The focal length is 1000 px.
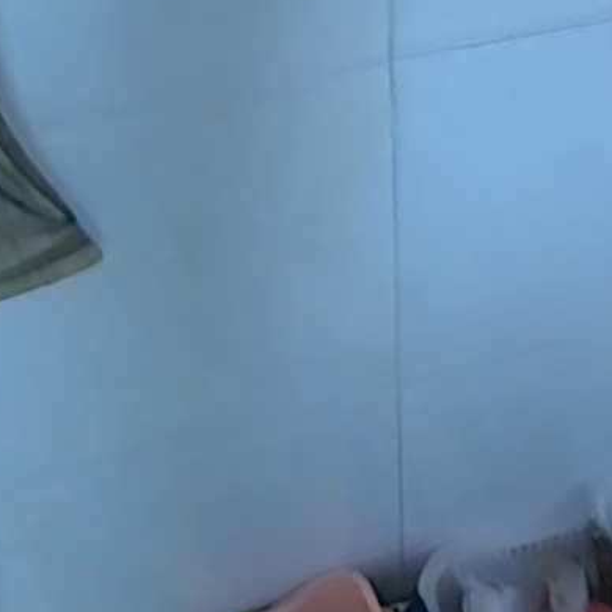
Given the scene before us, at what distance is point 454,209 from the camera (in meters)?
0.851

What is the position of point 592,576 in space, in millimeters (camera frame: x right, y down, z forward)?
(275, 259, 940)

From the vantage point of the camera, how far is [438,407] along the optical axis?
2.955 feet

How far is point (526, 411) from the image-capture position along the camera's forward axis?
92.1 cm

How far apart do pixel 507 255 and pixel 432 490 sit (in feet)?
0.736

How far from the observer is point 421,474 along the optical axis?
2.950 feet

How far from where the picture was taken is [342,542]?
0.924 meters

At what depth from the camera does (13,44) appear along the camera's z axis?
1.299 ft

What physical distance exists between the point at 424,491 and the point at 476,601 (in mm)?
104

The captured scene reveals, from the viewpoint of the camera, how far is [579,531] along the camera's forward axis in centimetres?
93.8

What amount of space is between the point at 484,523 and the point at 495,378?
5.30 inches

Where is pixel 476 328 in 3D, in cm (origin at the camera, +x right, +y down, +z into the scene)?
(15.7, 2.1, 89.9)

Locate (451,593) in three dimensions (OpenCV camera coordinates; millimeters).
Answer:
(133, 259, 903)

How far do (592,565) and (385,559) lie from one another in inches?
7.95

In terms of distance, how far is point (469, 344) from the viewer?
0.903m

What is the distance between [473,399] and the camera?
35.74 inches
